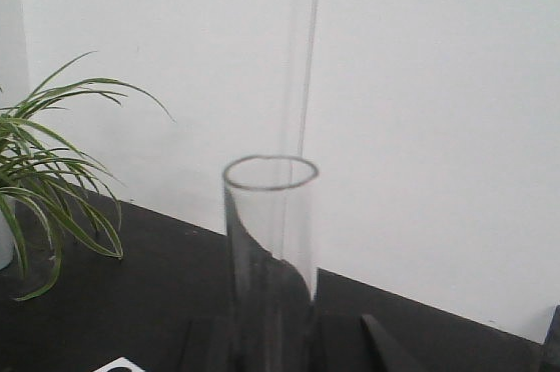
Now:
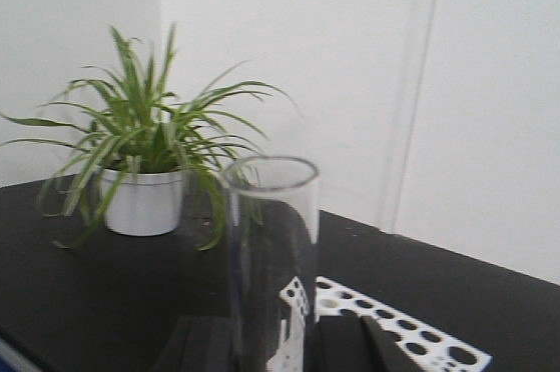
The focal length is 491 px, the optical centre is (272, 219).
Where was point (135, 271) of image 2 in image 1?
out of view
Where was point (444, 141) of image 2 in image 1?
[340, 149]
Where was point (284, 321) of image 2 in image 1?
moved
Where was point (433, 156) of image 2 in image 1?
[329, 167]
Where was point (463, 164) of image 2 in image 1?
[362, 176]
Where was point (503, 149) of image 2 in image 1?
[406, 158]
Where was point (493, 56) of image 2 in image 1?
[388, 43]
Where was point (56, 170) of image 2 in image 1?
out of view
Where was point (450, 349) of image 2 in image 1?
out of view
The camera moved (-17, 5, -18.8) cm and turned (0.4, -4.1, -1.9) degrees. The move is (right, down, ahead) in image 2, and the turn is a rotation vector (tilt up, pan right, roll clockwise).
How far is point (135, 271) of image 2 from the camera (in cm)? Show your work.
Same point in image 1: out of view, so can't triangulate
Estimated depth ≈ 80.6 cm
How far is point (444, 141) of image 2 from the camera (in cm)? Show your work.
Same point in image 1: (340, 149)
Lens distortion: small
With the camera's turn undone = (340, 149) rotated by (-0.4, 4.1, 1.9) degrees = (378, 155)
Shift in x = 378 − 444 = -66 px
Pixels from centre = 378 − 272 = 106 px
Depth = (focal length × move right − pixels from centre × move ahead) / shift = (491 × (-17) − 106 × (-18.8)) / (-66) = (-8347 − (-1992.8)) / (-66) = -6354.2 / (-66) = 96.3 cm
